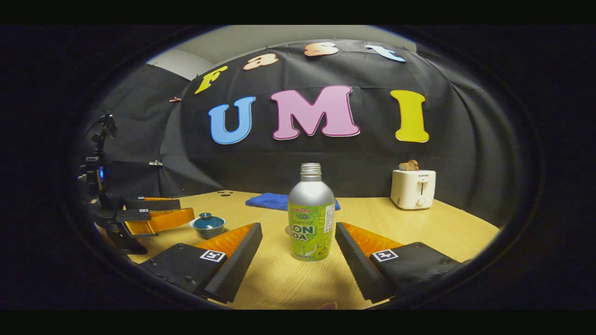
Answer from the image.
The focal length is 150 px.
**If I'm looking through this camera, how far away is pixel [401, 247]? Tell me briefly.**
The image puts pixel [401, 247] at a depth of 7.7 cm.

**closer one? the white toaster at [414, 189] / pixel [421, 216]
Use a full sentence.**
Of the white toaster at [414, 189] and pixel [421, 216], nearest the camera position is pixel [421, 216].

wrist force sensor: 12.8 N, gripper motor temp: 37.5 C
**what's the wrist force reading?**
The wrist force sensor reads 12.8 N.

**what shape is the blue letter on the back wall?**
A letter U

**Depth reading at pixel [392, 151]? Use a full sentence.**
Relative to the camera, pixel [392, 151] sits at a depth of 52.0 cm.

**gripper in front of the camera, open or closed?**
Open

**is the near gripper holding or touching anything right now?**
It doesn't look like it's holding anything; the bottle is standing on the table beyond the fingertips.

